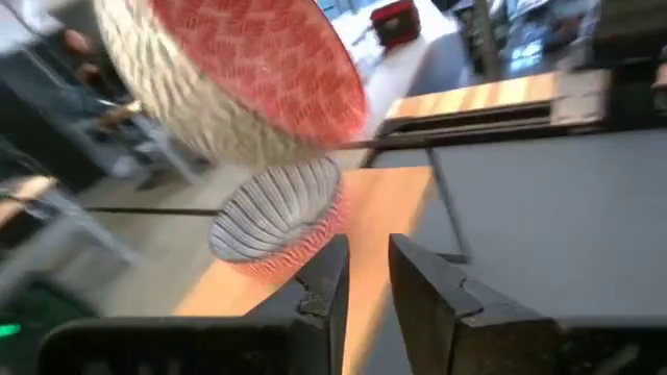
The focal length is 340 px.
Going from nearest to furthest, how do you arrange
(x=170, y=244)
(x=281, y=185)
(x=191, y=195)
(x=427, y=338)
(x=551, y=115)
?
(x=427, y=338) < (x=281, y=185) < (x=551, y=115) < (x=170, y=244) < (x=191, y=195)

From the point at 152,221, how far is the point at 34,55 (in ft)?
5.688

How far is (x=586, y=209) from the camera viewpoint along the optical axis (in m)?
0.380

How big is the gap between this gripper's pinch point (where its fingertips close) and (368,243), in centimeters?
17.3

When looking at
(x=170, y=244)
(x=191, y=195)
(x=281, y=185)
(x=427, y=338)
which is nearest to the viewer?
(x=427, y=338)

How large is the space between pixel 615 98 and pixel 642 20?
100mm

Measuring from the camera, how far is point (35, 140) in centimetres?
312.9

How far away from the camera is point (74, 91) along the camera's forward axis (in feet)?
9.777

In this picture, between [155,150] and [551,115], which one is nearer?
[551,115]

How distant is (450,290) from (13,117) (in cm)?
419.8

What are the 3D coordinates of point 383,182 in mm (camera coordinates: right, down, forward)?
(46, -8, 332)

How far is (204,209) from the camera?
246.6 centimetres

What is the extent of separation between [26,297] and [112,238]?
0.640m

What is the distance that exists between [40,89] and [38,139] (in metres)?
0.505

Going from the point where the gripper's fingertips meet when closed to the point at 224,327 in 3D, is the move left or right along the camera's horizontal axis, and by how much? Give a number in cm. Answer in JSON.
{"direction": "left", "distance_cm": 2.2}

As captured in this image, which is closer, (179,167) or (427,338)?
(427,338)

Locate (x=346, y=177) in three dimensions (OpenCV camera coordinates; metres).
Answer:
(0.011, -0.014, 0.367)

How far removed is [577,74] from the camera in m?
0.542

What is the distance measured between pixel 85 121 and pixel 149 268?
1.947m

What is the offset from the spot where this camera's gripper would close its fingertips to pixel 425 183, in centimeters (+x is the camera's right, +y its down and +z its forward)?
(7.0, -2.5, 19.4)

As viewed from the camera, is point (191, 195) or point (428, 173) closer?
point (428, 173)

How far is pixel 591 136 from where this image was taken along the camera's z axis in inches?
18.03

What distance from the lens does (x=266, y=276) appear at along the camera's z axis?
0.248 metres

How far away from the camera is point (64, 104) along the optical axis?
3.048 m

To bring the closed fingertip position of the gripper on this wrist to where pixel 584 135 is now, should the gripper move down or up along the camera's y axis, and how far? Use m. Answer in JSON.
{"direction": "up", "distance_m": 0.095}

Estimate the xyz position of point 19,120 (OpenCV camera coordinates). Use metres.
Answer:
(-2.881, -0.638, 3.034)

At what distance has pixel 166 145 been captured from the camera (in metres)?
2.803
